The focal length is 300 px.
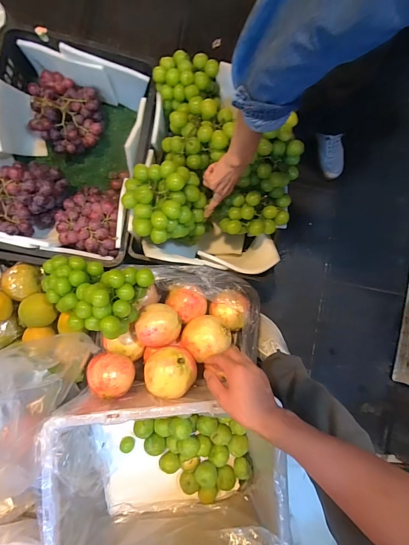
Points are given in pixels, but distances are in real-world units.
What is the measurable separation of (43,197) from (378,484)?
68.9 cm

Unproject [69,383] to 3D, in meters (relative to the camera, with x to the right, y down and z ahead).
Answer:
(-0.233, 0.192, 0.527)

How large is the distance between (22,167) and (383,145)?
1.150 m

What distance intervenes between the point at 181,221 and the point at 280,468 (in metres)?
0.476

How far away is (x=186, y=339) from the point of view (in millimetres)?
607

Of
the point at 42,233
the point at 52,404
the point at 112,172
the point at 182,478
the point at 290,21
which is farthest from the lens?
the point at 112,172

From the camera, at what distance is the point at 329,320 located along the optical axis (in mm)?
1017

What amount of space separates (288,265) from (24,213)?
2.500ft

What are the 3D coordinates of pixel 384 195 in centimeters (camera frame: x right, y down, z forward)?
(64.5, -27.6, 109.5)

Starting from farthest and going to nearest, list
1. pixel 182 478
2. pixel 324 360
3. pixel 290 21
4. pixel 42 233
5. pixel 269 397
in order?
pixel 324 360 > pixel 42 233 > pixel 182 478 > pixel 269 397 > pixel 290 21

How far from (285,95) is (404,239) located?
0.928 m

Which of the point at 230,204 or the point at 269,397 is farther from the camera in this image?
the point at 230,204

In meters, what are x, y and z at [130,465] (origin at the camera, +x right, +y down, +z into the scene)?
(-0.159, 0.412, 0.649)

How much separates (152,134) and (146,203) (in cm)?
20.6

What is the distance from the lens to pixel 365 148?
1.070 meters

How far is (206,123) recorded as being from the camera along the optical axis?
627 millimetres

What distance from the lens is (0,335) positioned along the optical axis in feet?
2.064

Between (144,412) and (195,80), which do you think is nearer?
(144,412)

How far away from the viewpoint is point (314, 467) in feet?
1.260

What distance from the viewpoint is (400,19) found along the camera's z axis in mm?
275

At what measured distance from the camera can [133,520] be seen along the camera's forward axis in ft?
1.937

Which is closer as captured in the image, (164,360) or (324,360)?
(164,360)

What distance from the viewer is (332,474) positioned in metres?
0.371
